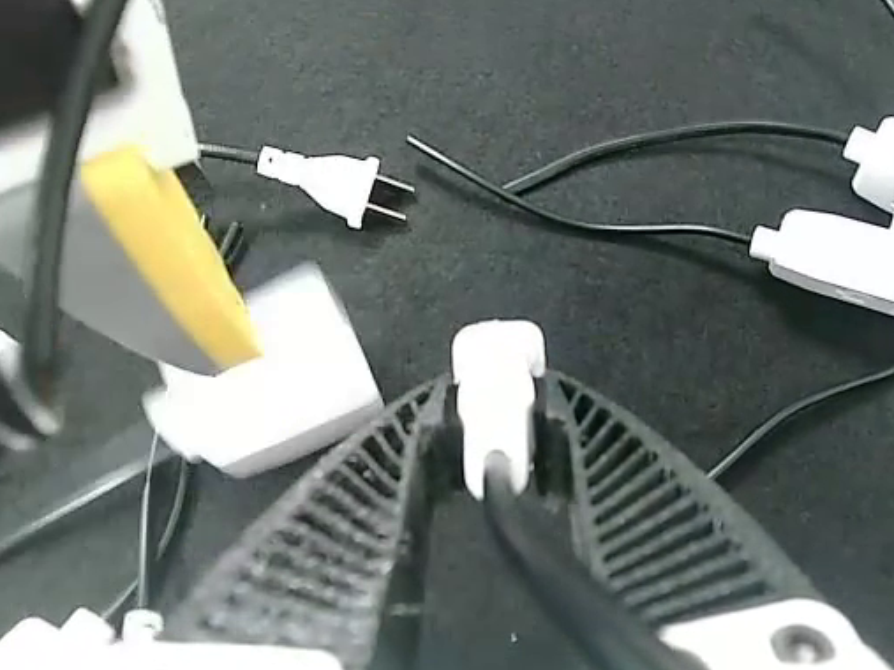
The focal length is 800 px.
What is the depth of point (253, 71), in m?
0.315
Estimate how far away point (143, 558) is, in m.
0.222
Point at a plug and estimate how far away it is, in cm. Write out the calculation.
Pixel: (342, 182)
Opposite edges: (331, 212), (337, 155)
Size in pixels = sqrt((337 - 331)**2 + (212 - 155)**2) = 57 px
True size ~ 1.9 cm
Distance = focal length * true size / size in pixels = 800 * 1.9 / 57 = 26.7 cm
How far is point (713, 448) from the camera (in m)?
0.241
